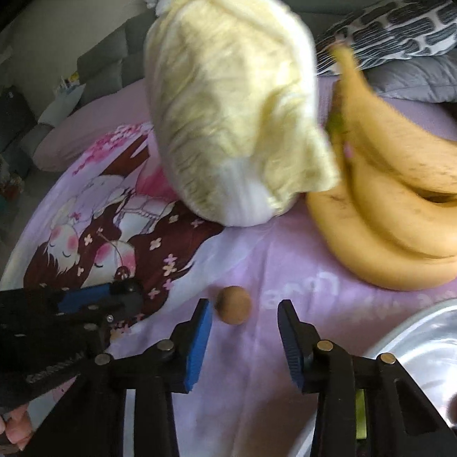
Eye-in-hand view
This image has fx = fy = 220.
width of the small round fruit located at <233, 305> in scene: 0.025 m
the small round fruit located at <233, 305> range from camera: 0.139 m
